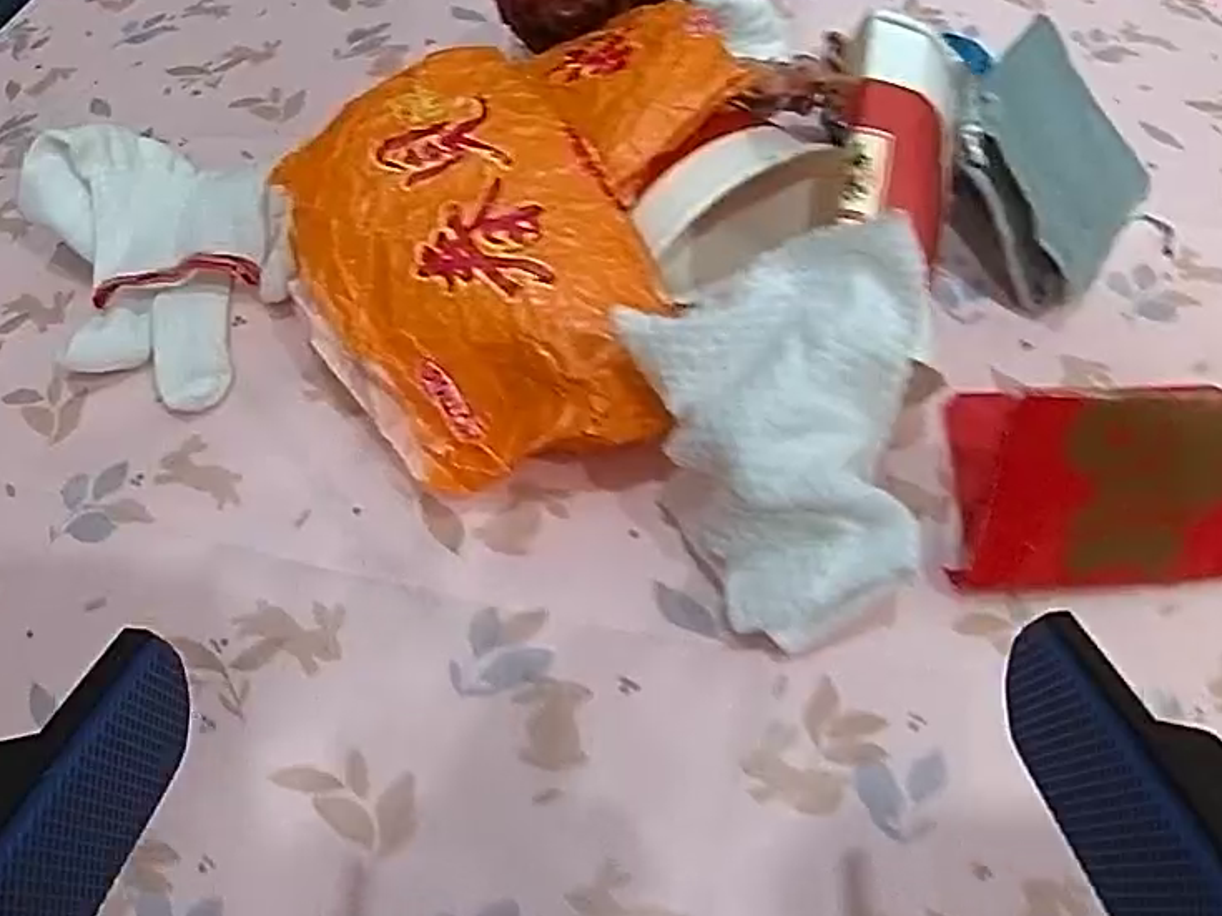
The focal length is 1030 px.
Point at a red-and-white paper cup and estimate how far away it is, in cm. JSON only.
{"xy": [878, 158], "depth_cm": 23.9}
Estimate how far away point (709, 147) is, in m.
0.28
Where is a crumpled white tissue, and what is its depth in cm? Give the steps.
Pixel: (803, 416)
Opposite edges: (758, 256), (872, 607)
Apparent size = √((872 - 758)² + (607 - 256)²) = 369 px
Real size ≈ 8.4 cm
Distance = focal length × real size / apparent size = 1030 × 8.4 / 369 = 23.4 cm
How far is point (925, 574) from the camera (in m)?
0.24
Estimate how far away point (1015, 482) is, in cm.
21.9
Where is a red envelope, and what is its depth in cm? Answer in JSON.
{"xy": [1119, 482], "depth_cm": 21.9}
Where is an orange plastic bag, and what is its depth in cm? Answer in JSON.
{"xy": [487, 250], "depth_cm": 25.7}
